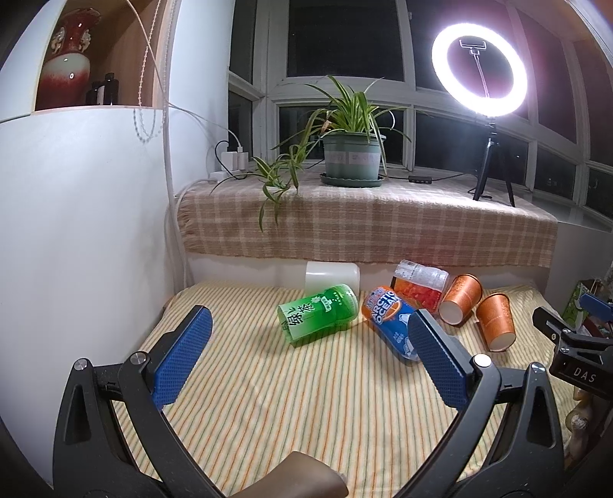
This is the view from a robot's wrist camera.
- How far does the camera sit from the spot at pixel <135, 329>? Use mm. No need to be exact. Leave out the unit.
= 349
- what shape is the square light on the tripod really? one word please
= round
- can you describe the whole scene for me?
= two black robot arms with blue pads reach over a striped cloth where several cans and cups are lying on their sides. behind them, a potted plant and a glowing light on a tripod sit on a ledge covered with a plaid cloth, in front of dark windows. a red and white vase stands on a shelf at the upper left.
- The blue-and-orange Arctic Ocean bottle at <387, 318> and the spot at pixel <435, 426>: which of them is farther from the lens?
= blue-and-orange Arctic Ocean bottle at <387, 318>
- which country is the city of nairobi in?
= nairobi is in kenya.
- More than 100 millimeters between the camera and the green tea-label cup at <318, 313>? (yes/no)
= yes
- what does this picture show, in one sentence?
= it shows a robot gripper's view of drink containers and cups tipped over on a striped cloth, with a plant and a lit lamp by the window behind them.
